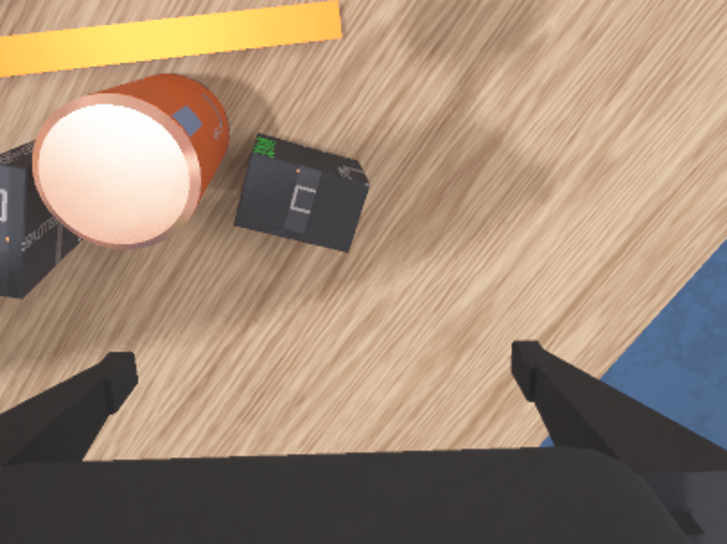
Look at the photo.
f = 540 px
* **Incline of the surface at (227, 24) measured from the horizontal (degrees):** 0 deg
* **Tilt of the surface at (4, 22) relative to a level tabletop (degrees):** 0 deg
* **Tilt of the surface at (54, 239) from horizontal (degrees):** 90 deg
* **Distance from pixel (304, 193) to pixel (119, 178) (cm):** 10.0 centimetres
